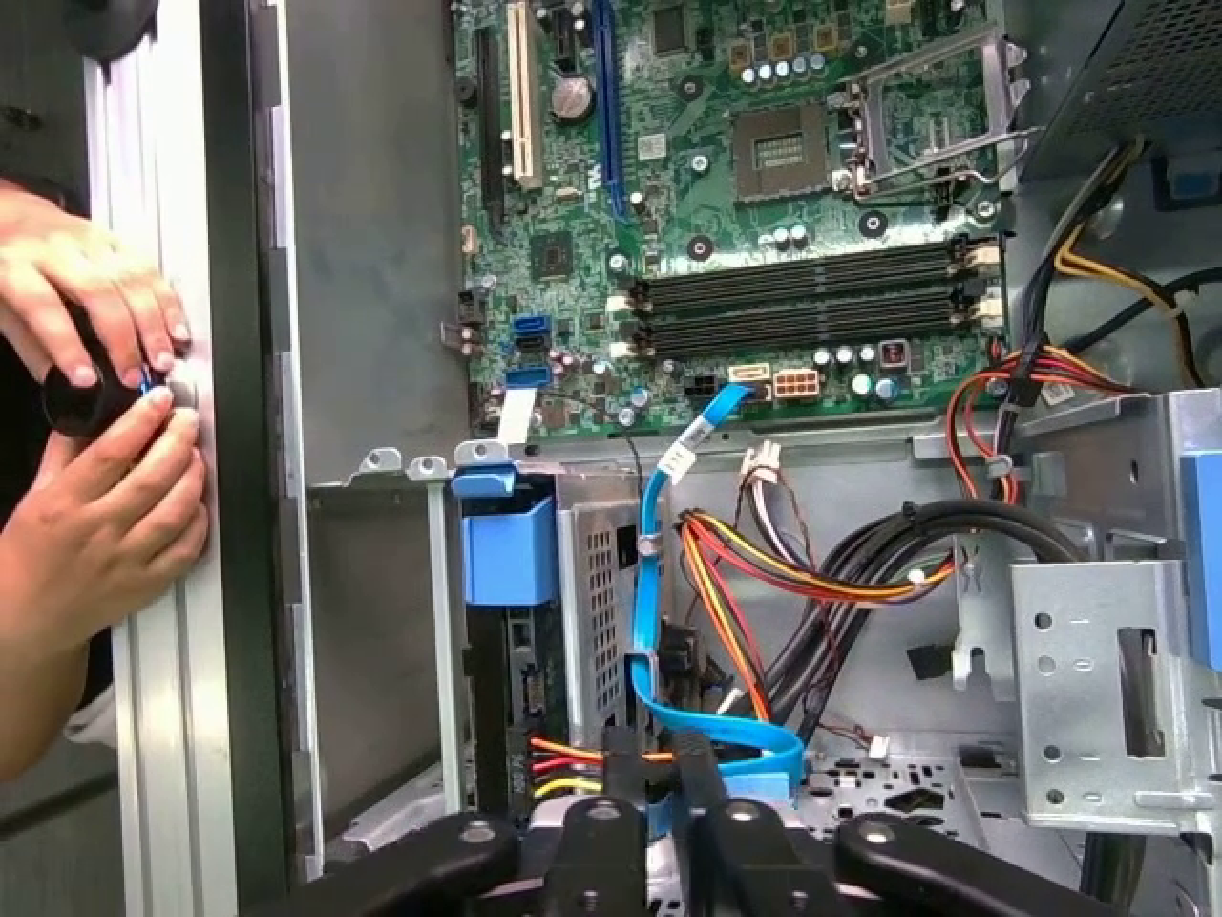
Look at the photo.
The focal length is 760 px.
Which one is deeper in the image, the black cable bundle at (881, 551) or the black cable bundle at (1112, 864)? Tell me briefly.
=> That's the black cable bundle at (881, 551).
